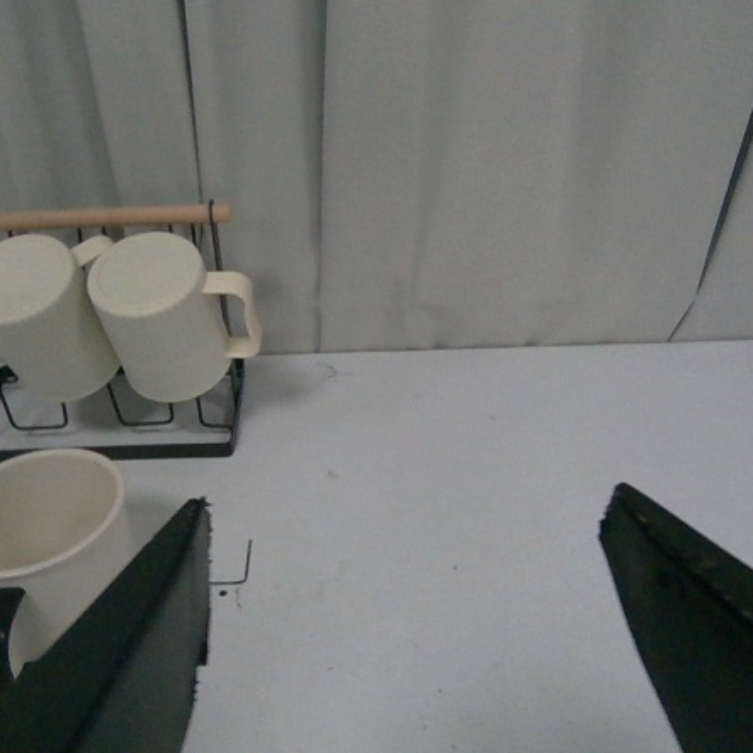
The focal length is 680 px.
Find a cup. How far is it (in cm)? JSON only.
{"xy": [153, 293], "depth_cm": 42.2}
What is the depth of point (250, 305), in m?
0.446
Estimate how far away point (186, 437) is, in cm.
53.6
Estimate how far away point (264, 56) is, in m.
0.481
